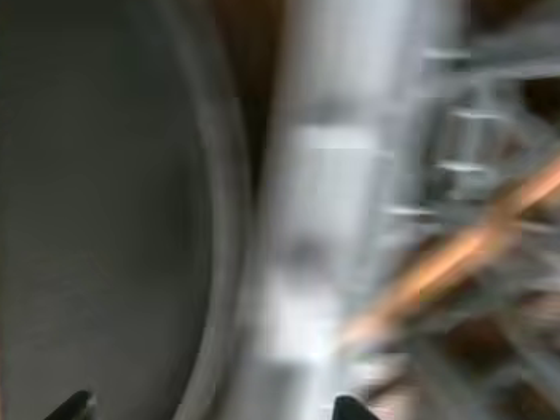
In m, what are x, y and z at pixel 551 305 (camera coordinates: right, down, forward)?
(0.105, 0.038, 0.217)

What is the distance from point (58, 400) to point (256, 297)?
0.110m

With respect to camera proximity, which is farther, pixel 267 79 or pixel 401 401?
pixel 401 401

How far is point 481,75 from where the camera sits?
7.54 inches

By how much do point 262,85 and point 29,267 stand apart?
0.393 ft

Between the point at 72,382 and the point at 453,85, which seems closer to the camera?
the point at 453,85

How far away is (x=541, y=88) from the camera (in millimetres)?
197

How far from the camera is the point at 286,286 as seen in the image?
16.2 cm

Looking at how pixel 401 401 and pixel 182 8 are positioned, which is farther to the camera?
pixel 401 401

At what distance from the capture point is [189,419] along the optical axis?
0.706 feet

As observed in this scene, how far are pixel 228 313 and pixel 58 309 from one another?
73 millimetres

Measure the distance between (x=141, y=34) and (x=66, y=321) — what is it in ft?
0.397

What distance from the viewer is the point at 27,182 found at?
0.644ft

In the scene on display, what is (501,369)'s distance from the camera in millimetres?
220

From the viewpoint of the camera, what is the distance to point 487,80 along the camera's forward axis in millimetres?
192

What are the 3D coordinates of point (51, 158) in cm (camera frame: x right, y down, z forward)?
(-9.0, -2.0, 19.6)

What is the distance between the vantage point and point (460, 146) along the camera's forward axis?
0.644ft

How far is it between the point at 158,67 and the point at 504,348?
17.5 centimetres

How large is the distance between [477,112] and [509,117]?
11 mm

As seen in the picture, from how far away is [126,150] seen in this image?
199 mm

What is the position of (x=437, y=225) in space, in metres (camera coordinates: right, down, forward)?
(0.058, 0.006, 0.203)
